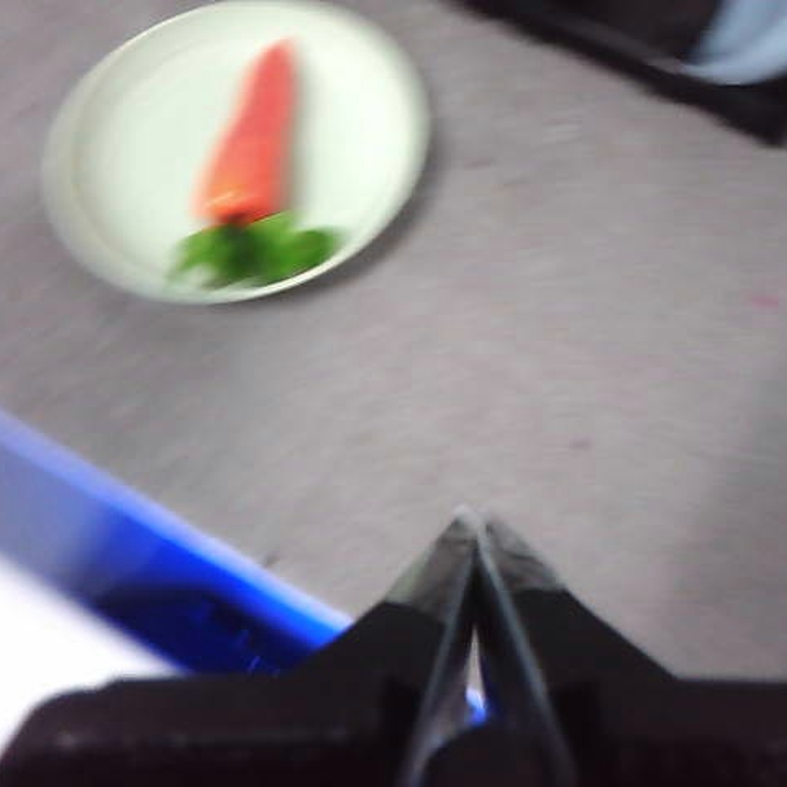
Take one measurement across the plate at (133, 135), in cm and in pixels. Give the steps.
Physical span ≈ 23.0 cm
Opposite edges: (48, 213), (421, 89)
Apparent span = √((421 - 48)² + (213 - 89)²) = 393 px
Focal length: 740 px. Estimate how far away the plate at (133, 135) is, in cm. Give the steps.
Depth = focal length · physical span / apparent span = 740 · 23.0 / 393 = 43.3 cm
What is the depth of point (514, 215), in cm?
43.1
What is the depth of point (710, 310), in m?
0.410
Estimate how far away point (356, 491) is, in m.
0.371
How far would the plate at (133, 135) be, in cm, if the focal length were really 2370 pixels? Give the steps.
Depth = focal length · physical span / apparent span = 2370 · 23.0 / 393 = 138.7 cm
